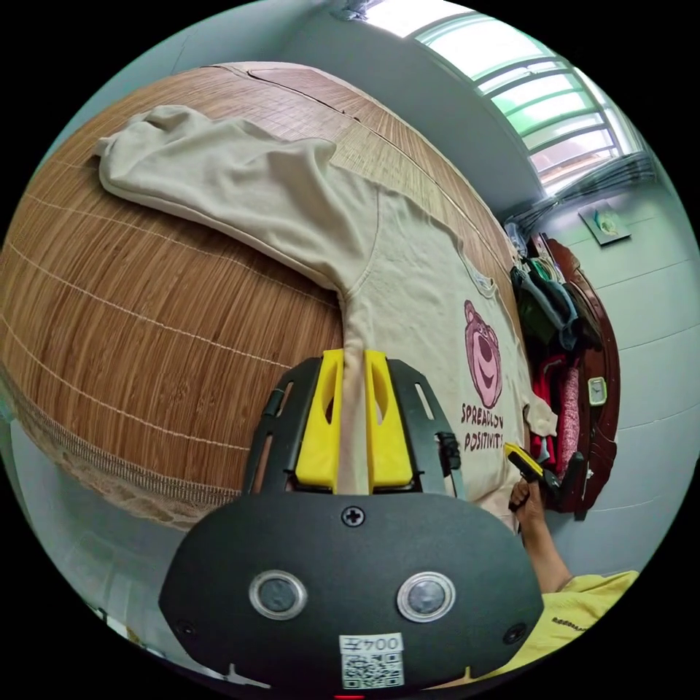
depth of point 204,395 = 13.2cm
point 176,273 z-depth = 12.9cm
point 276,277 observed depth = 18.2cm
